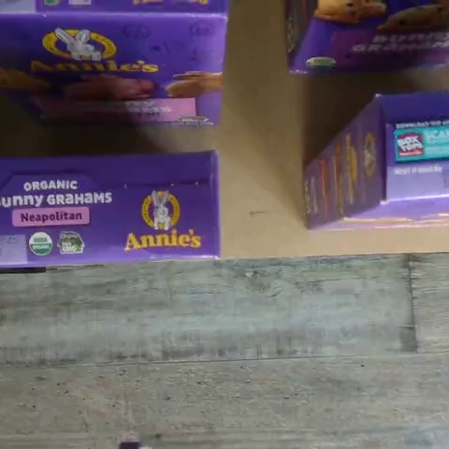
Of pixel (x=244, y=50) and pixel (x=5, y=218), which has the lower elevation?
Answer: pixel (x=244, y=50)
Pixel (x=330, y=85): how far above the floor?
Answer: 7.6cm
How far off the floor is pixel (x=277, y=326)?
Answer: 0.0cm
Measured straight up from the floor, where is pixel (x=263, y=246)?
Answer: 6.9cm
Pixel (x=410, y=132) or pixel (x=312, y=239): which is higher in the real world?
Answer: pixel (x=410, y=132)
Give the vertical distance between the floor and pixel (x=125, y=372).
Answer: 0.0cm
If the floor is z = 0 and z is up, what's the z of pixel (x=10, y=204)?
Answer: 27.5cm
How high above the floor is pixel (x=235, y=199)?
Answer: 7.3cm
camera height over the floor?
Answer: 50.1cm
